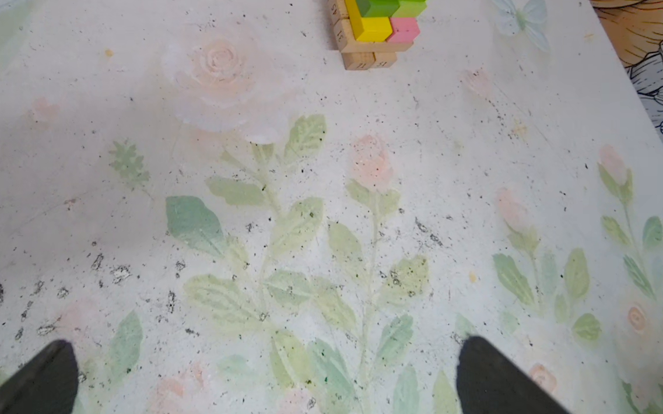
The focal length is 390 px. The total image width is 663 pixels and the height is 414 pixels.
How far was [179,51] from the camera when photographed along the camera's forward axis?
0.943ft

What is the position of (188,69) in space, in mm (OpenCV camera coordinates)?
(-114, -102, 289)

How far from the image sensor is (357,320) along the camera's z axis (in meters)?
0.318

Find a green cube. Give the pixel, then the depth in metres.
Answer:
(375, 6), 0.316 metres

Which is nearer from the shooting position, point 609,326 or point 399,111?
point 399,111

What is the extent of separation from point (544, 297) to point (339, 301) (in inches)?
8.36

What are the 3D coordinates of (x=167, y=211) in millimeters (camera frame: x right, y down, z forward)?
(-115, 3, 263)

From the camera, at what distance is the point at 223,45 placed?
0.307 meters

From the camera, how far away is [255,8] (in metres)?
0.329

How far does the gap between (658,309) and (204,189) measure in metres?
0.481

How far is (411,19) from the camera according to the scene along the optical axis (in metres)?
0.352

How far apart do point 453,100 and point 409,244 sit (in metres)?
0.158

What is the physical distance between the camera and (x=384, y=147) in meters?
0.363

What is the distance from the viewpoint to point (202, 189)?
278 millimetres

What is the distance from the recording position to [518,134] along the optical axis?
1.478 feet

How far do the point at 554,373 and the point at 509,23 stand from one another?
356 millimetres

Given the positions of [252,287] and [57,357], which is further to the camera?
[252,287]

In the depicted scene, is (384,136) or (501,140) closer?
(384,136)
